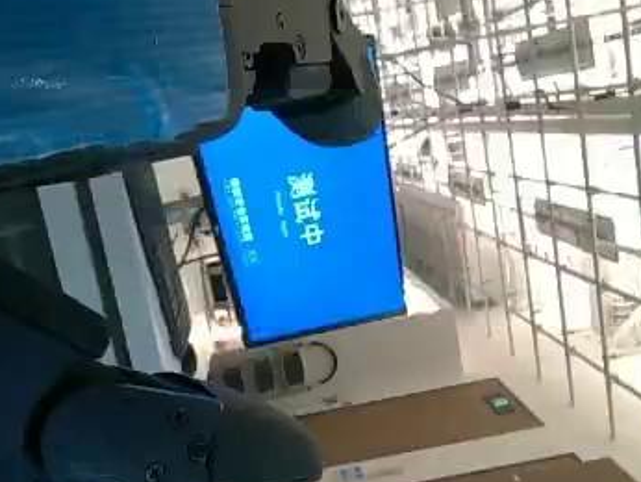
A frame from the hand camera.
what is distance of the spot at (100,219) to the camera
Answer in meters. Answer in a sentence.
That's 1.06 m.
Find the depth of the spot at (326,403). Answer in meters. Tell me briefly.
Around 4.44 m.
From the spot at (351,347), how far is the spot at (636,431) in meters? Tell me briefly.
Best guess: 1.60 m.
How far back from the lens is the spot at (269,232) in meters? Tell me briefly.
1.35 m, roughly.
Give me the range from the camera to the spot at (351,347). Answer in meters. Tell me briefly.
4.43 m from the camera.
Any idea how far the spot at (199,228) is from the spot at (269,232) in meters? Tell me briefly.
Around 0.14 m, point to point.
Give the depth of the spot at (249,382) relative to the camera. Answer in meters. Tell me briefly.
4.42 m or so.
i need the depth for the spot at (199,228)
Answer in meters. Answer in a sentence.
It's about 1.37 m away.
